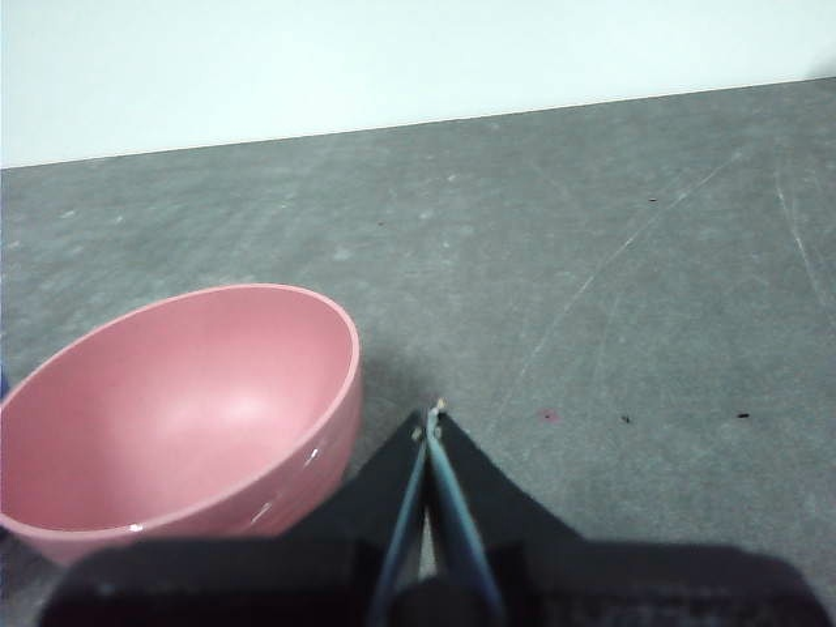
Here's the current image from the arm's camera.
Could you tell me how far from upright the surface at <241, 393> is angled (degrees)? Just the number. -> 35
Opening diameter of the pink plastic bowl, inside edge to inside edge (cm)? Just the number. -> 14.2
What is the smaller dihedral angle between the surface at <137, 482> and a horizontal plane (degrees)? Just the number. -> 48
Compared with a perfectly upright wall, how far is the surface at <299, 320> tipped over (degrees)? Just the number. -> 18
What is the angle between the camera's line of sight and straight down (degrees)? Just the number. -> 56
